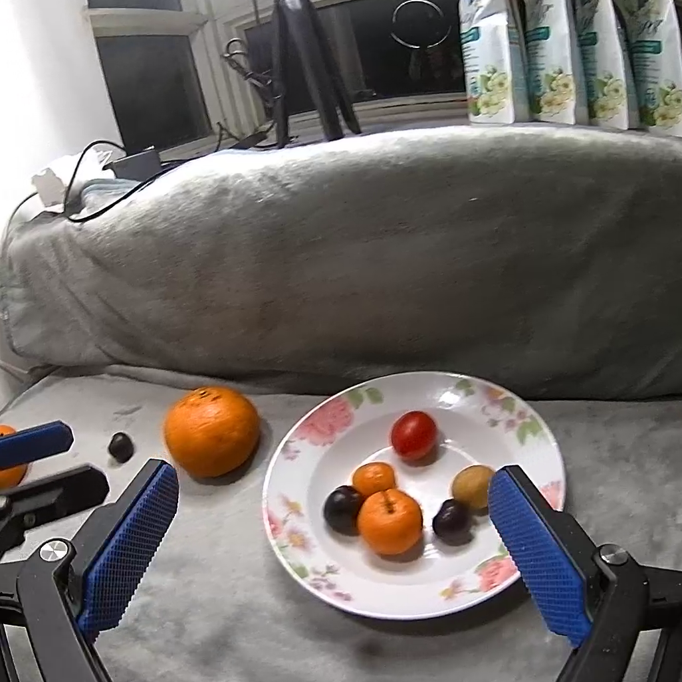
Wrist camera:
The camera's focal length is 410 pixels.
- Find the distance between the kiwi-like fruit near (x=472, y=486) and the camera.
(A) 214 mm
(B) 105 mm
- A
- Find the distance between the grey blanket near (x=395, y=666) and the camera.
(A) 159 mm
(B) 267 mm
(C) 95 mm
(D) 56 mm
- A
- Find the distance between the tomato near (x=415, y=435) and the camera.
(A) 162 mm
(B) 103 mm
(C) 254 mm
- C
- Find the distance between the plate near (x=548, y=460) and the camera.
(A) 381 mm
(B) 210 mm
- B
